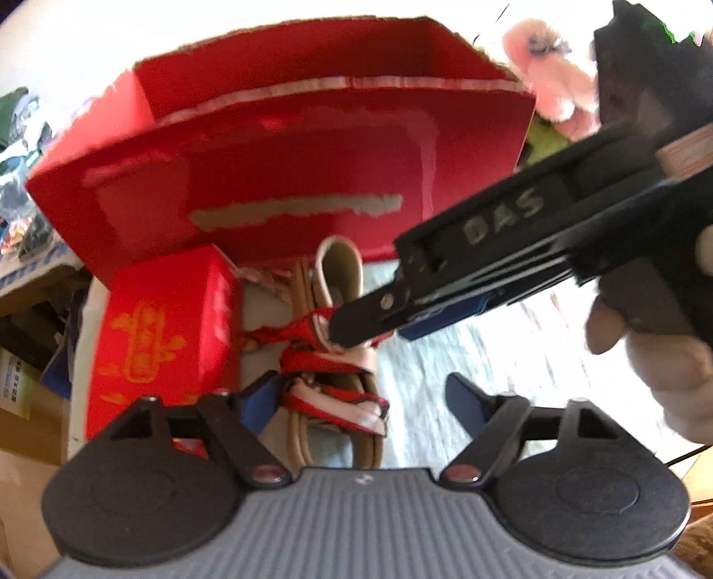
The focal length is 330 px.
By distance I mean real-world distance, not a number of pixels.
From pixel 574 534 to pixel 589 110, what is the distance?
0.300 metres

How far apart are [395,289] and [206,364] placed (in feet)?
0.316

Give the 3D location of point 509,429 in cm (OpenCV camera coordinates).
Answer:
(3.7, 3.5, 7.6)

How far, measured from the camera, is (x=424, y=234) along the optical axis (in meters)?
0.100

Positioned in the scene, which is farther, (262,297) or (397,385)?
(262,297)

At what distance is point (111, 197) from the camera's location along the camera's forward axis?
0.479 feet

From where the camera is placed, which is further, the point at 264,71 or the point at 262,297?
the point at 264,71

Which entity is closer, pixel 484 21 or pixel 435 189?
pixel 435 189

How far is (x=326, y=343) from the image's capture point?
14.5 centimetres

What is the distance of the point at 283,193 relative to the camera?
0.177 m

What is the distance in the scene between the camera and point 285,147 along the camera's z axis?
152 millimetres

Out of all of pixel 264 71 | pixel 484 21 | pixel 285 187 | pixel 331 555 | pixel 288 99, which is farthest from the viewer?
pixel 484 21

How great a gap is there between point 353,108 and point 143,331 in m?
0.157

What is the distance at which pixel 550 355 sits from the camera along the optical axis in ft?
0.626

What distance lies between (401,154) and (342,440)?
0.157 metres

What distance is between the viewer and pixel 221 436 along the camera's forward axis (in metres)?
0.071

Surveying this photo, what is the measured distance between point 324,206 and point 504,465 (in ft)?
0.545

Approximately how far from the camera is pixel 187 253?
0.174 m

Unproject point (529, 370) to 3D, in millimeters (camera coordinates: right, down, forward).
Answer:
(100, 46, 186)

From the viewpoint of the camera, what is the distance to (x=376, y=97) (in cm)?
13.6

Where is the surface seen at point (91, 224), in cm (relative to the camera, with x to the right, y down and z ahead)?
(-18.1, -4.7, 15.6)

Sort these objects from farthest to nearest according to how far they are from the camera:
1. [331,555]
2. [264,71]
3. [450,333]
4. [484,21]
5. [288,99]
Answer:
[484,21] > [264,71] > [450,333] > [288,99] > [331,555]

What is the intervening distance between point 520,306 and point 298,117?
0.180m
